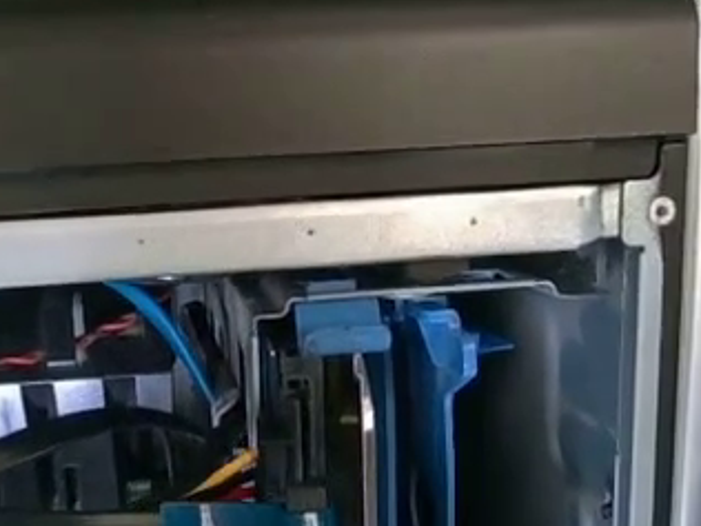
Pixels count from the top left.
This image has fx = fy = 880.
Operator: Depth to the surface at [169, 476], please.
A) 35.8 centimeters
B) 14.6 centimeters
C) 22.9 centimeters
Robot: C
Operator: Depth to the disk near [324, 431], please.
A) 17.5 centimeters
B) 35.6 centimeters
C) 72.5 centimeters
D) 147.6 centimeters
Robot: A
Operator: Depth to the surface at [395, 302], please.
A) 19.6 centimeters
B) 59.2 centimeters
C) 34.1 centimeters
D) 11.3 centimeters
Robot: A
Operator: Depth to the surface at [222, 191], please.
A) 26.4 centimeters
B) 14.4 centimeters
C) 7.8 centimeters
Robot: B
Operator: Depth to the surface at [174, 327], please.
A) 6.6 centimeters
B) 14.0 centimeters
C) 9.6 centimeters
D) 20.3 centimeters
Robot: D
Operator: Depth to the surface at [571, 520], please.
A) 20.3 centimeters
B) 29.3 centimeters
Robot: A
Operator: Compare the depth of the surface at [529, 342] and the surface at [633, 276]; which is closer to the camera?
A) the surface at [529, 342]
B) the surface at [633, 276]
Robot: B
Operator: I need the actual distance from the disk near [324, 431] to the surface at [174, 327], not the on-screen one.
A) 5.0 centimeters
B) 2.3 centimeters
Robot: A
